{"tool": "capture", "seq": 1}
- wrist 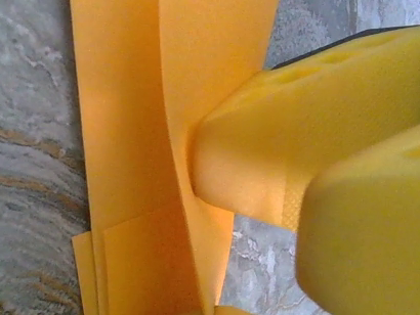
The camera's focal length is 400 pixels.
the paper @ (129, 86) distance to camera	3 inches
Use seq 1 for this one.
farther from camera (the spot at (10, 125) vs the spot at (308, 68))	the spot at (308, 68)
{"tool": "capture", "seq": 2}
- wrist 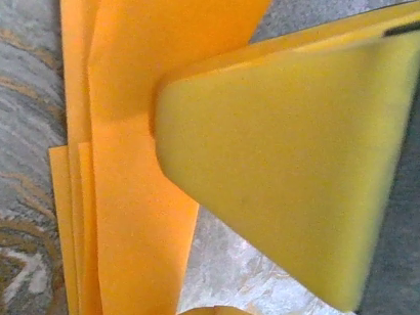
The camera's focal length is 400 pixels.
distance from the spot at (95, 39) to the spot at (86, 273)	2 inches
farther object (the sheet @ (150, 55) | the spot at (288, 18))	the spot at (288, 18)
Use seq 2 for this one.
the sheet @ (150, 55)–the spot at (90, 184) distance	1 inch
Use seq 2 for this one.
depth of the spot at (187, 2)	3 inches
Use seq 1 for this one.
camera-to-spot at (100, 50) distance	3 inches
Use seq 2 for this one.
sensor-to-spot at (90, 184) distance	3 inches
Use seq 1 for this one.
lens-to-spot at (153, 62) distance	3 inches
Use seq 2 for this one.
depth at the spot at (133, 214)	3 inches
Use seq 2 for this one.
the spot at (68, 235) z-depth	3 inches
